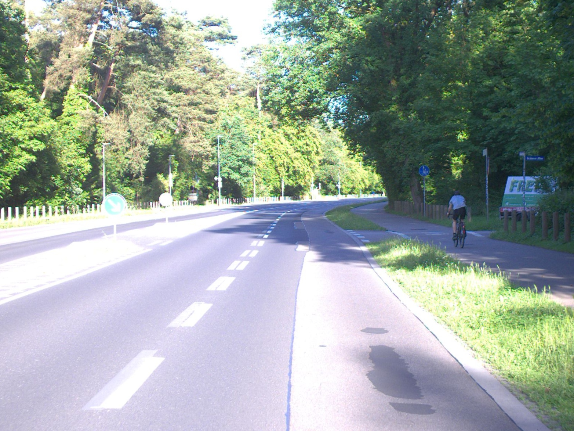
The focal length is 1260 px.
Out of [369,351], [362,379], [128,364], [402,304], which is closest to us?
[362,379]

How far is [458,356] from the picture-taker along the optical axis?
40.2ft

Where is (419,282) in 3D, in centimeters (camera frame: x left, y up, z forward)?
(-230, -114, 2175)

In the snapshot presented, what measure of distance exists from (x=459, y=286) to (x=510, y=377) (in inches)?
354

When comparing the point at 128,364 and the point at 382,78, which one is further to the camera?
the point at 382,78

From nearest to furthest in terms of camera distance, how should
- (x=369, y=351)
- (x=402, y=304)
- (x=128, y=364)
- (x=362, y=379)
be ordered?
(x=362, y=379)
(x=128, y=364)
(x=369, y=351)
(x=402, y=304)

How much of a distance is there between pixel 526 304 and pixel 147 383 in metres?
7.55

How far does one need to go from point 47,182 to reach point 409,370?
68195 mm

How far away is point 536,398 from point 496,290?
8868mm

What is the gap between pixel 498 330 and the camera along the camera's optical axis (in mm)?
13932

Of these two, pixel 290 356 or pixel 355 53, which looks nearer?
pixel 290 356

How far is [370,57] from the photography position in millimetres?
74902

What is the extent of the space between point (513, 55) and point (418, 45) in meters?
9.92

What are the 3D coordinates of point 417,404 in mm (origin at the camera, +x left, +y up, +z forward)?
(-969, -1393, 9316)

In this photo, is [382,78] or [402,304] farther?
[382,78]

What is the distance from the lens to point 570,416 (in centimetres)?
882

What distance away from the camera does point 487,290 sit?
60.9 feet

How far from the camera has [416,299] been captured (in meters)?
19.0

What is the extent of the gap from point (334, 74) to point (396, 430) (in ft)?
224

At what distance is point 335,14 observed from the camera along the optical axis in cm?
7428

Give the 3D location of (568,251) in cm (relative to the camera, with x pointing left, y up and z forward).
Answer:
(-695, -88, 3101)

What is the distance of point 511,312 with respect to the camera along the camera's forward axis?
15.9 m

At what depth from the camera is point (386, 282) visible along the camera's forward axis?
2275 cm
